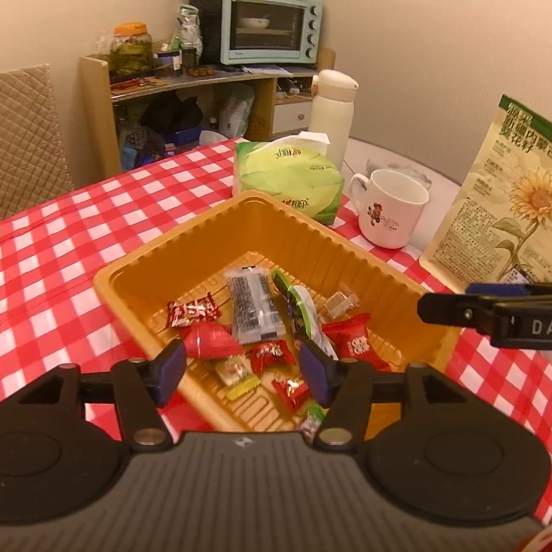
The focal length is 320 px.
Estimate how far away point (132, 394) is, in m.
0.077
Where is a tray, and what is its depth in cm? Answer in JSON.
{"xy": [250, 229], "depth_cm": 37.1}
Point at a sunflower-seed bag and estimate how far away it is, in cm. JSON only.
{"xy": [505, 207], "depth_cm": 28.4}
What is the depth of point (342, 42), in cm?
97.8
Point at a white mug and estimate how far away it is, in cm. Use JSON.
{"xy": [389, 200], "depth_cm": 34.9}
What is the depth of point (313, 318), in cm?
28.8
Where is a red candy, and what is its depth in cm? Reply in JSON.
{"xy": [266, 353], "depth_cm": 26.8}
